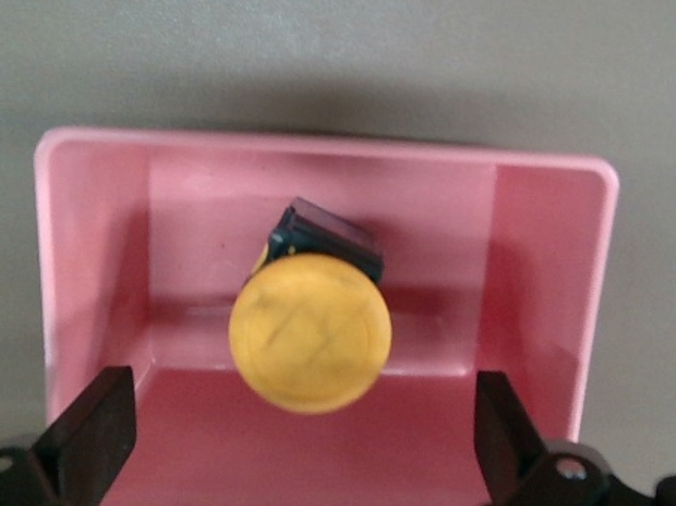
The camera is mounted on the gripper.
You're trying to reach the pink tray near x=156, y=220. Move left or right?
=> Left.
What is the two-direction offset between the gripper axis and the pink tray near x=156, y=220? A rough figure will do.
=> 6 cm to the left, 4 cm up.
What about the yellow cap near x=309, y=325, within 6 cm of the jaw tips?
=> Yes.
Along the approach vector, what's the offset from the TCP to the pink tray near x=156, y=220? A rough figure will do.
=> 5 cm.
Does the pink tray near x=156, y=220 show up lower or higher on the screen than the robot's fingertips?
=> Higher.
